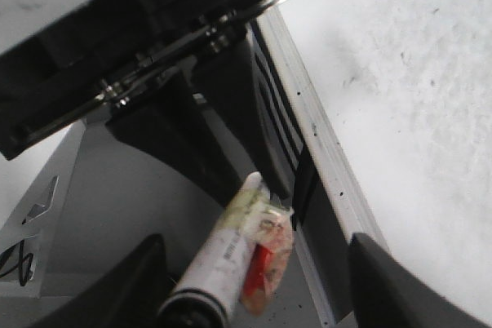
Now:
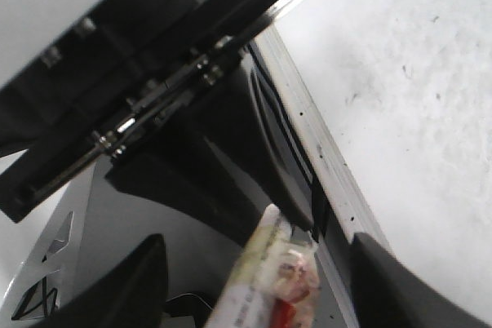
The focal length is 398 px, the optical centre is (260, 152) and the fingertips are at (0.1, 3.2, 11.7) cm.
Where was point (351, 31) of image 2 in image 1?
[353, 18]
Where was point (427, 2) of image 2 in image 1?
out of view
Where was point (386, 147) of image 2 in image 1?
[379, 128]
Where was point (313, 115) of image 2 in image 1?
[310, 95]
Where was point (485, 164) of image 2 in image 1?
[472, 146]
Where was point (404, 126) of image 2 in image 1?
[398, 108]
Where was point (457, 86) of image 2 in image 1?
[451, 74]
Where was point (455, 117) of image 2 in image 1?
[447, 103]
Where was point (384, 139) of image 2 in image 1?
[378, 121]
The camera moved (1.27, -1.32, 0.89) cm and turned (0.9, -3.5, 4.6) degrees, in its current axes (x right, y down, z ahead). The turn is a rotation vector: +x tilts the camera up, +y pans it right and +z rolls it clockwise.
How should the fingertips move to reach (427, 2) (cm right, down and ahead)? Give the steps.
In image 1: out of view, so can't triangulate
Depth by eye ≈ 20.2 cm
Right of the camera = (x - centre x) · depth / focal length = (427 - 260) · 20.2 / 398 = 8.5 cm
Down from the camera = (y - centre y) · depth / focal length = (2 - 152) · 20.2 / 398 = -7.6 cm
Offset = (right, down, depth) - fingertips = (8.5, -7.6, 20.2) - (0.1, 3.2, 11.7) = (8.4, -10.8, 8.5) cm
Would the fingertips close on that exact spot? no
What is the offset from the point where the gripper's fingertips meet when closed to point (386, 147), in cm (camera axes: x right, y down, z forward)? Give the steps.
In image 1: (379, 128)
Lens distortion: small
Corrected for the turn = (379, 128) rotated by (-0.9, 3.5, -4.6) degrees = (404, 123)
Shift in y = 123 - 147 = -24 px
Pixels from centre = 123 - 152 = -29 px
Depth = (focal length · move down - pixels from centre · move ahead) / shift = (398 · (-1.32) - (-29) · 0.89) / (-24) = (-525.36 - (-25.81)) / (-24) = -499.55 / (-24) = 20.8 cm
Right of the camera = (x - centre x) · depth / focal length = (386 - 260) · 20.8 / 398 = 6.6 cm
Down from the camera = (y - centre y) · depth / focal length = (147 - 152) · 20.8 / 398 = -0.3 cm
Offset = (right, down, depth) - fingertips = (6.6, -0.3, 20.8) - (0.1, 3.2, 11.7) = (6.5, -3.5, 9.1) cm
Would the fingertips close on that exact spot? no
